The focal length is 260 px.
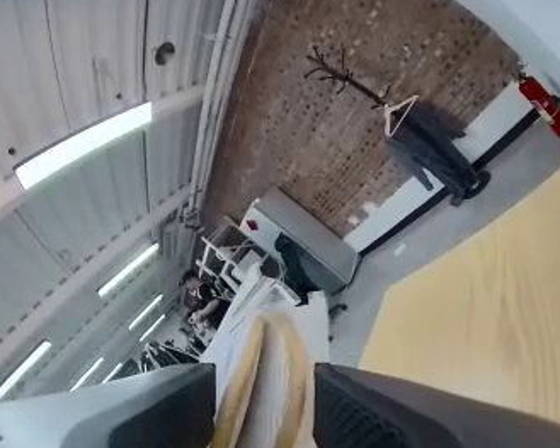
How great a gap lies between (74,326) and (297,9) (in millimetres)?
5520

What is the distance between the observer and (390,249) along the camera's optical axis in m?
2.679

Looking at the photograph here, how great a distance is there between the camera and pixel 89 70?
5.035ft

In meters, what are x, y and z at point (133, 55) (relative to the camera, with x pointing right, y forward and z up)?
(-1.230, 1.807, 1.483)

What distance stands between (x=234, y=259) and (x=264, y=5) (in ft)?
11.206

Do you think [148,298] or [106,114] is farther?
[148,298]

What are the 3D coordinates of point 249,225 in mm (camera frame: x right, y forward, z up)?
(-387, 3230, -20)

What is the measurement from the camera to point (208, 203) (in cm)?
451.9

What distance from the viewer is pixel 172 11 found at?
1.805m

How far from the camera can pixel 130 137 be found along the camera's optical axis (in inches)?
96.58

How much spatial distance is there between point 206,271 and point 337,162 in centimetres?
329.5

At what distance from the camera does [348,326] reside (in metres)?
2.267

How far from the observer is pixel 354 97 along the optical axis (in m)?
2.270

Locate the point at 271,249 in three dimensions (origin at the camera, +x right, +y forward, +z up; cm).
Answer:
(-10.6, 324.5, -32.5)

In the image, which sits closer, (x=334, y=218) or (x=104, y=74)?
(x=104, y=74)

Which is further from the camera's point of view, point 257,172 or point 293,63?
point 257,172

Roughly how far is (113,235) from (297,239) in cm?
263.5

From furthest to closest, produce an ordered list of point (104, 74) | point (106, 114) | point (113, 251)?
1. point (113, 251)
2. point (106, 114)
3. point (104, 74)

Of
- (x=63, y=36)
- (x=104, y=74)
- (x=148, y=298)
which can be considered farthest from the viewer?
(x=148, y=298)

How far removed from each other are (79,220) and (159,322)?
138.73 inches

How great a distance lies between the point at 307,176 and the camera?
3.095 meters

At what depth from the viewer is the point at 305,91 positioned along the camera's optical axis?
2471 millimetres

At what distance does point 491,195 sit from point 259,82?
244.2 centimetres
